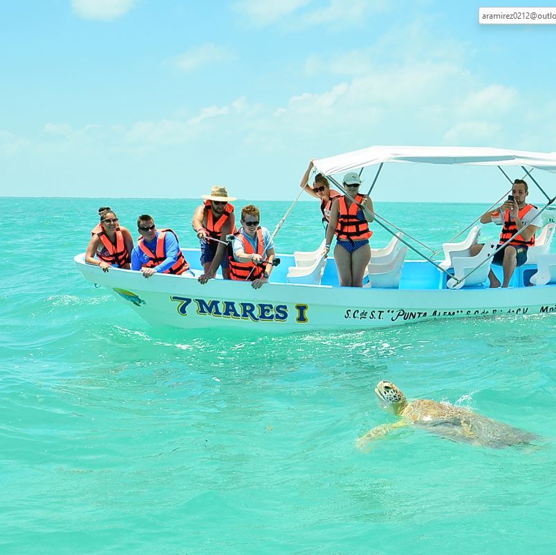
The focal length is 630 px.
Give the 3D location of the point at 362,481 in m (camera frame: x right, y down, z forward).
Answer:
(0.61, 1.47, 4.50)

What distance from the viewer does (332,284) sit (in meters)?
9.99

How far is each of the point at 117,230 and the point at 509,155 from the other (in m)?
5.34

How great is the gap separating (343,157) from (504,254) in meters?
2.76

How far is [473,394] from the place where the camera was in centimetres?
627

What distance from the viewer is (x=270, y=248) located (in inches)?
309

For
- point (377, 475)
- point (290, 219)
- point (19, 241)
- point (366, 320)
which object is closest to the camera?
point (377, 475)

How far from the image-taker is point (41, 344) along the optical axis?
8.77 metres

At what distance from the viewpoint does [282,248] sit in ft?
70.7

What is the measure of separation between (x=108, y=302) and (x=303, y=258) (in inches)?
161

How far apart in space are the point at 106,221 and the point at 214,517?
4.98 metres

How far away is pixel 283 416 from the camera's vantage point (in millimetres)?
5781

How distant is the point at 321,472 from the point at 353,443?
21.9 inches

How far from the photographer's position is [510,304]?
8781 millimetres

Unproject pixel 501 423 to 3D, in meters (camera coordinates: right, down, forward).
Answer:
(1.93, 1.26, 5.38)

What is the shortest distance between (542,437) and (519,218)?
14.3 ft

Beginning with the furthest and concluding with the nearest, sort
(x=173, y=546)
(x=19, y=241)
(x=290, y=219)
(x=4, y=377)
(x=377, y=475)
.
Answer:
(x=290, y=219) > (x=19, y=241) > (x=4, y=377) > (x=377, y=475) > (x=173, y=546)

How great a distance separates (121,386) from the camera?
22.1 ft

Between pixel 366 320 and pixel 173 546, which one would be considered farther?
pixel 366 320

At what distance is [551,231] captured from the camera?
388 inches

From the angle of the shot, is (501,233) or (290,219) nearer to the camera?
(501,233)

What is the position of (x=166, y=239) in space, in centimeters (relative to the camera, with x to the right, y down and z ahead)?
(-146, -50, 816)

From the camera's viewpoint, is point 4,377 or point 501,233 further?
point 501,233
